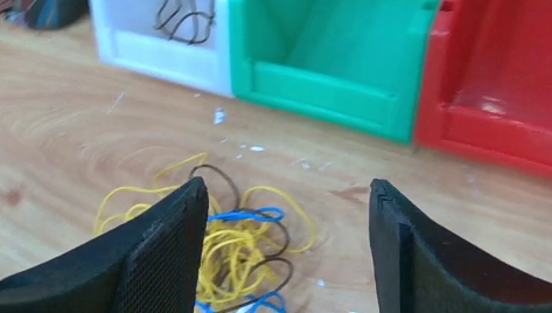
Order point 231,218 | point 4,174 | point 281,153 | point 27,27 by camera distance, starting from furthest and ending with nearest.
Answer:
1. point 27,27
2. point 4,174
3. point 281,153
4. point 231,218

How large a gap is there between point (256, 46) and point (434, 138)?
12.6 centimetres

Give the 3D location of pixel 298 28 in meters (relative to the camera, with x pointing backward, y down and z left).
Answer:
(-0.359, -0.093, -0.017)

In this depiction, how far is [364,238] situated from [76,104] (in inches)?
10.30

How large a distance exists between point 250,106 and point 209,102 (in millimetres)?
34

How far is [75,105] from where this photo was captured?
0.415m

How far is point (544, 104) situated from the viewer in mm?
287

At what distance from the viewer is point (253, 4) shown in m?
0.304

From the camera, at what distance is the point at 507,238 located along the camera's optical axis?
0.885 feet

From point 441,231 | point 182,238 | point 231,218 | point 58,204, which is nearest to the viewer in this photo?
point 441,231

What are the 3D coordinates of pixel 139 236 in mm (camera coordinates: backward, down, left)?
(-102, 16, 27)

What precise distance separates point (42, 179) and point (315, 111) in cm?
22.7

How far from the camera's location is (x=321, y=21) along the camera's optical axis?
364 mm

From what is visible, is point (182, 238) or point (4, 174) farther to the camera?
point (4, 174)

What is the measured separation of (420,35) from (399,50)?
0.088 m

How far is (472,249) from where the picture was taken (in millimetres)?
93

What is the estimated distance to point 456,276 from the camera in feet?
0.254

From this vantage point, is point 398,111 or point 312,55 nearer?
point 398,111

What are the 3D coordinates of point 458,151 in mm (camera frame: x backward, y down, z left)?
(-264, -3, -98)

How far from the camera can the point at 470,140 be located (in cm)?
26.0

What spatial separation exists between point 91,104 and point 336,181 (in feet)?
0.710

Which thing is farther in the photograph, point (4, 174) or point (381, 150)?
point (4, 174)

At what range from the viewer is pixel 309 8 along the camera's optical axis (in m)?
0.368
